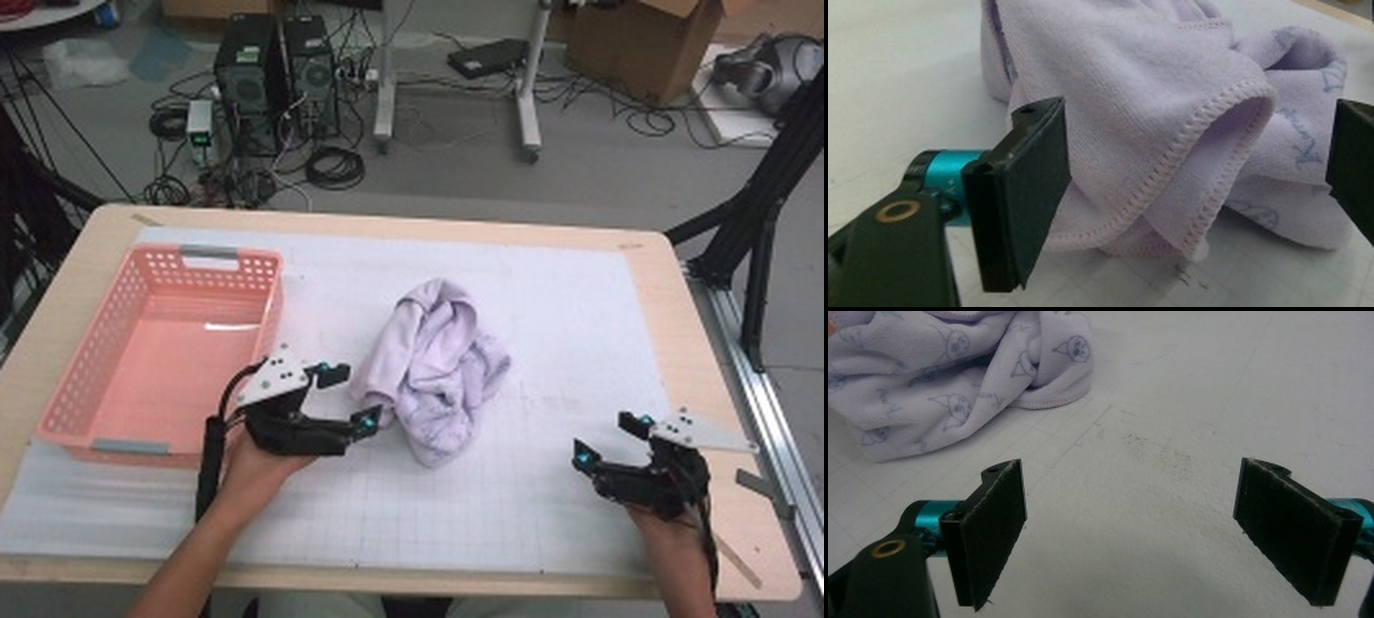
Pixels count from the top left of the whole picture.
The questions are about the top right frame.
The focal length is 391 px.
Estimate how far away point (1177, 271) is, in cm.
16.2
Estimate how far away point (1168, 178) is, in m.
0.123
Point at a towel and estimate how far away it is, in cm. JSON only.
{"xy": [1175, 132], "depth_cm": 10.0}
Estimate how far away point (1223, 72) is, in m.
0.108
